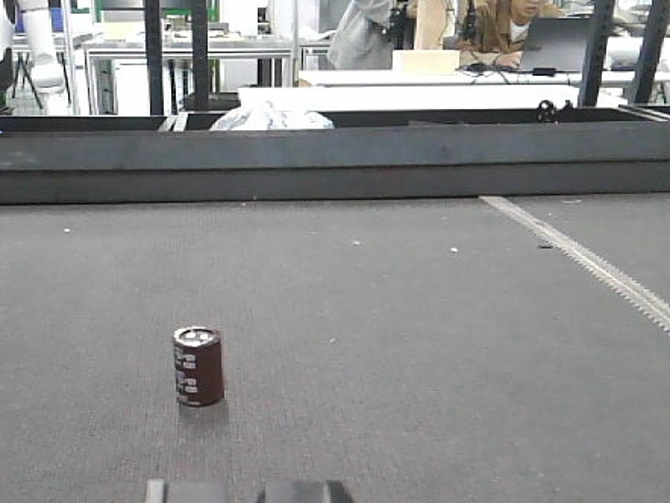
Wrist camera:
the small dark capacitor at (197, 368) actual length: 4.9 cm
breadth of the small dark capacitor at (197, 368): 2.8 cm
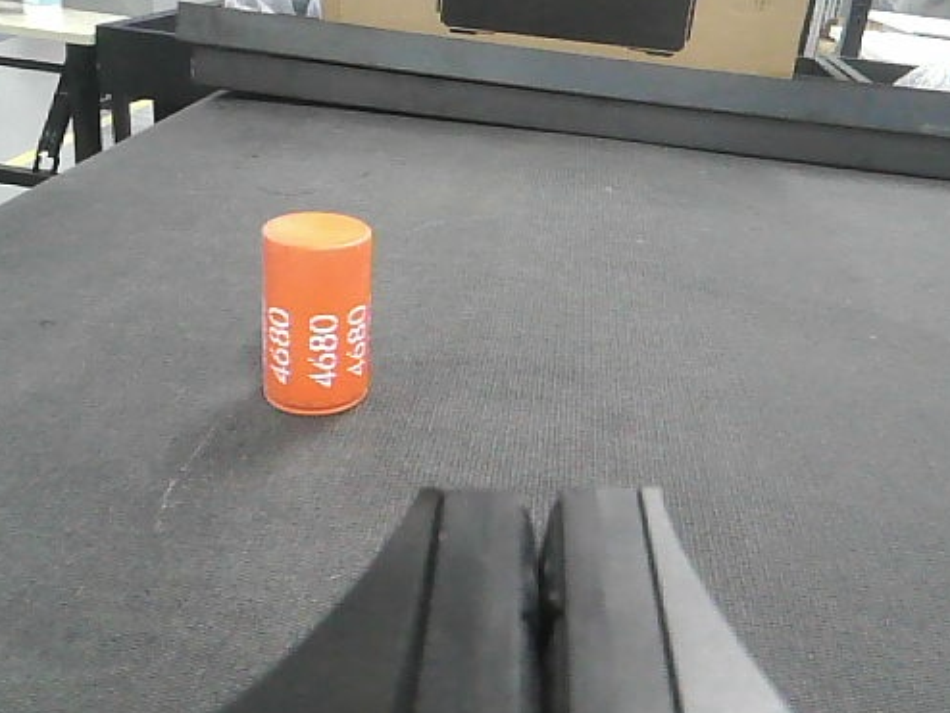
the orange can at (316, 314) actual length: 8.9 cm
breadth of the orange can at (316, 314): 4.5 cm
